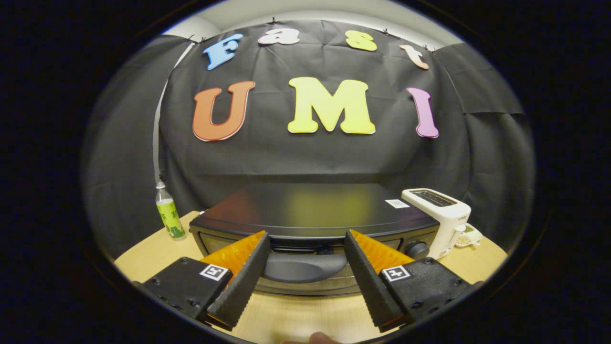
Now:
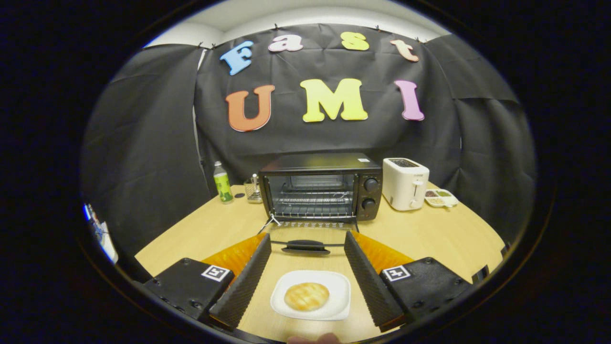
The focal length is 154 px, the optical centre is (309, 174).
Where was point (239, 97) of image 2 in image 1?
[210, 95]
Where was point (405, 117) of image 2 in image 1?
[420, 133]
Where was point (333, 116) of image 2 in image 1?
[330, 127]
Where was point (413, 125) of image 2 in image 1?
[425, 143]
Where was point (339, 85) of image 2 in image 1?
[340, 86]
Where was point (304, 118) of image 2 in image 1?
[290, 128]
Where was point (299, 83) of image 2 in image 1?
[288, 81]
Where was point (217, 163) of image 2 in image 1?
[161, 185]
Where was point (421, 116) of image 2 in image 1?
[435, 133]
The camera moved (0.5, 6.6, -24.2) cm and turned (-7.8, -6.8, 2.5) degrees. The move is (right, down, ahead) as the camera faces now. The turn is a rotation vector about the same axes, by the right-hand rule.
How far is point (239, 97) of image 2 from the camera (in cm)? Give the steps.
Match in image 1: (210, 95)
Lens distortion: too large to triangulate
Estimated depth ≈ 73.1 cm
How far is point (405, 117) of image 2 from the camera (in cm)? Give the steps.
Match in image 1: (420, 133)
Lens distortion: too large to triangulate
Estimated depth ≈ 69.6 cm
